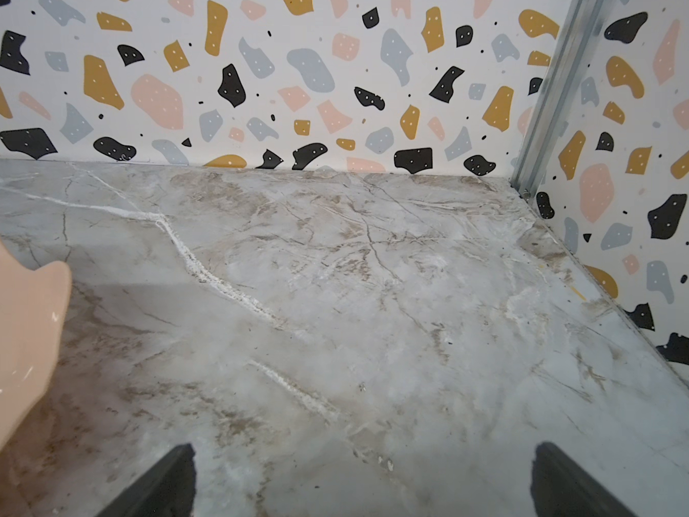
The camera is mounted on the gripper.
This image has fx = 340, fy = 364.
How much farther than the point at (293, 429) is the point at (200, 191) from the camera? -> ~19.7 cm
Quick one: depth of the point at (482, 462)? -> ~18.5 cm
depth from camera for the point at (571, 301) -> ~28.6 cm
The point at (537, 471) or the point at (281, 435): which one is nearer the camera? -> The point at (537, 471)
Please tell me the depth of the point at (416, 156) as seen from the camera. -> ~49.2 cm
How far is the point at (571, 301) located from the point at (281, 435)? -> ~25.5 cm
